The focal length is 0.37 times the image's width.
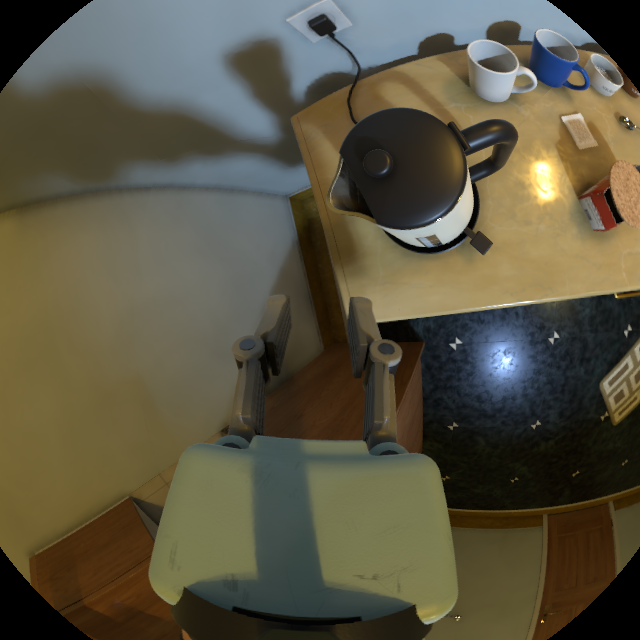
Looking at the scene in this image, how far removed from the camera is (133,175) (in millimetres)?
466

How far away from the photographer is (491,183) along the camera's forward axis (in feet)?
0.87

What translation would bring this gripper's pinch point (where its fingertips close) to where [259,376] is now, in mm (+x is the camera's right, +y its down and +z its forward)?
(-25, 20, -42)

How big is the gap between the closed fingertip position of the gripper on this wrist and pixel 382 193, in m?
0.13

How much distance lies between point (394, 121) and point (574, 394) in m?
1.62

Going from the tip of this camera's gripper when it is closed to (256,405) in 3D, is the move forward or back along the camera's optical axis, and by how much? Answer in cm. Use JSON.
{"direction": "back", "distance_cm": 5.4}

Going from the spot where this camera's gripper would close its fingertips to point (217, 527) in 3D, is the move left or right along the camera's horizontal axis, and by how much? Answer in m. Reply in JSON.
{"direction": "left", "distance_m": 0.021}

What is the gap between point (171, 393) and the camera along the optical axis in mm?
654

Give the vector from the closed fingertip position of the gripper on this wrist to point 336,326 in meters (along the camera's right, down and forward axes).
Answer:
(0.103, 0.037, 1.326)

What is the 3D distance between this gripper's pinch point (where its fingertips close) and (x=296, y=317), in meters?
1.10

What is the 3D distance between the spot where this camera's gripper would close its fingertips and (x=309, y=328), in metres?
1.18

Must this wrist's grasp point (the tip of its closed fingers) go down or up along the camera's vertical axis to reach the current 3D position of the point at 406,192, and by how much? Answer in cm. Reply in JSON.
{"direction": "up", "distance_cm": 10.6}

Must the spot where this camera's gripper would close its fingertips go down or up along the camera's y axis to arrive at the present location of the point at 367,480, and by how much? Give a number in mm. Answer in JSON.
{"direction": "down", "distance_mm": 33}

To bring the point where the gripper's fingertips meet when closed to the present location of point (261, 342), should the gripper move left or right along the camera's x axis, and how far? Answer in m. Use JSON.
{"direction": "left", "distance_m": 0.026}

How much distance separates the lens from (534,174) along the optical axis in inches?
8.43

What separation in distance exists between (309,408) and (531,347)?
3.738ft

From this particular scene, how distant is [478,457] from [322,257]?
1702 millimetres

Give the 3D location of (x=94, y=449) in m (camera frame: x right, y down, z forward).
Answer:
(-0.663, 0.381, 0.390)

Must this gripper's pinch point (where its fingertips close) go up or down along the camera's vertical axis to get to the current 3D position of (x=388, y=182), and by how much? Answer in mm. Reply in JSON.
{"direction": "up", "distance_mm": 117}

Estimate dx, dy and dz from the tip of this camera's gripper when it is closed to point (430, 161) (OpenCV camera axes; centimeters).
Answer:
(8.8, -12.9, 0.7)
